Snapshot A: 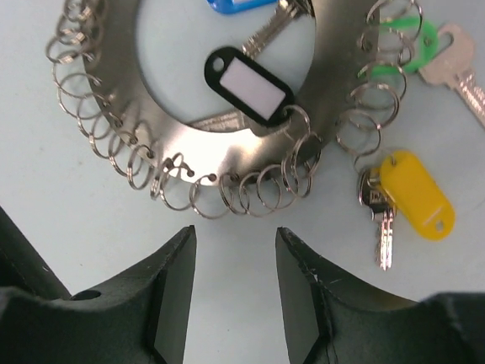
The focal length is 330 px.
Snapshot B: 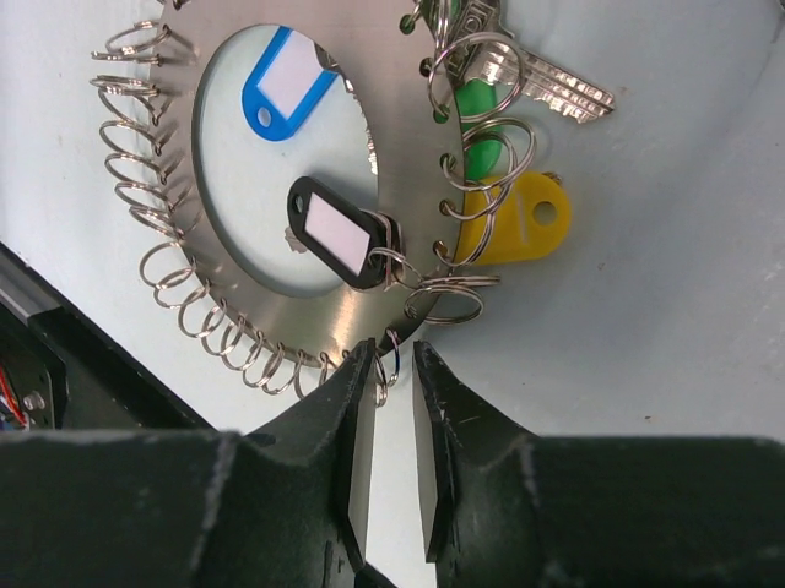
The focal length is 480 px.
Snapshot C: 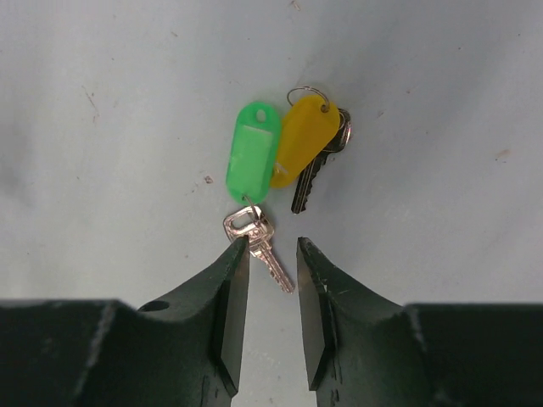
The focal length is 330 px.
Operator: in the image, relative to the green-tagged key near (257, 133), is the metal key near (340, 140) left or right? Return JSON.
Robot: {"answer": "right"}
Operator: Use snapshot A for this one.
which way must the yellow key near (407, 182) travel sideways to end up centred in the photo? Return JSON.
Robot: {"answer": "left"}
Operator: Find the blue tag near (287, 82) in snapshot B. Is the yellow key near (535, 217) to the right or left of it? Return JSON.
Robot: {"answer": "right"}
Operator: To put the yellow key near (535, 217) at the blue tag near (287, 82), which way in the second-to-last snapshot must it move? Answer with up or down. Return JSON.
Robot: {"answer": "up"}
